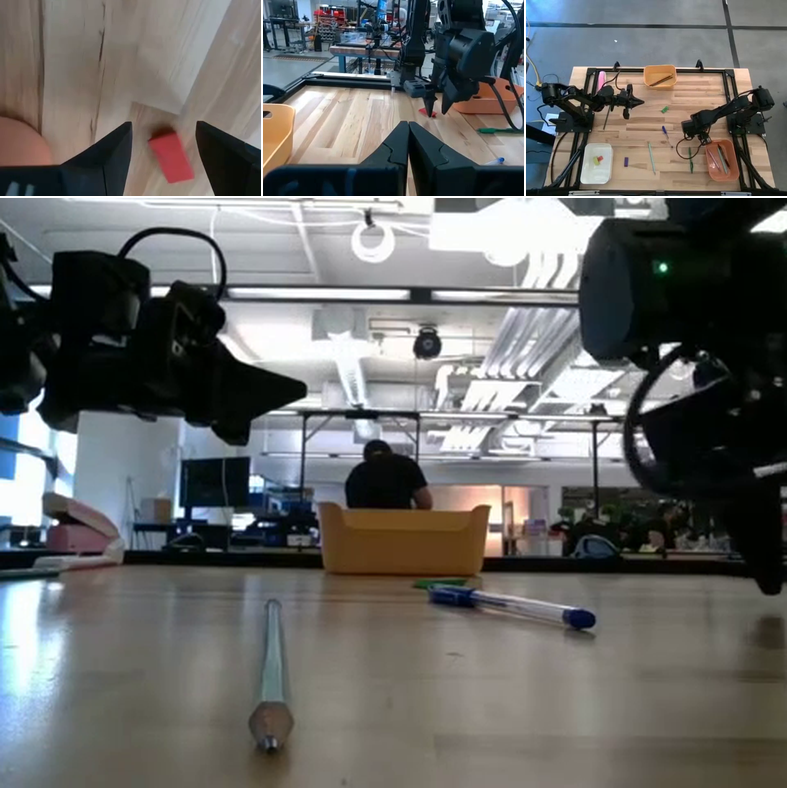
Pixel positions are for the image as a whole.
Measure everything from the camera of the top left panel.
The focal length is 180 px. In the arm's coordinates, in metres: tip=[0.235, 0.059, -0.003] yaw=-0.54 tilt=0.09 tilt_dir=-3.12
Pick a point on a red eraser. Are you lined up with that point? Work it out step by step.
Red eraser: pixel (170, 157)
Going straight down, the gripper lands at: (166, 120)
Offset right in the image ≈ 0.004 m
Offset up in the image ≈ -0.027 m
Image right, in the arm's axes = (cos(yaw), sin(yaw)) = (cos(-0.54), sin(-0.54)) = (0.858, -0.514)
Image up, in the arm's axes = (-sin(yaw), cos(yaw)) = (0.514, 0.858)
Move = offset right × image right + offset up × image up = 0.004 × (0.858, -0.514) + (-0.027) × (0.514, 0.858) = (-0.010, -0.025) m
Target = tip + move = (0.235, 0.059) + (-0.010, -0.025) = (0.225, 0.034) m
Length of the move = √((-0.010)² + (-0.025)²) = 0.027 m
Lined up (within 0.02 m)? 0.027 ≥ 0.02, so no
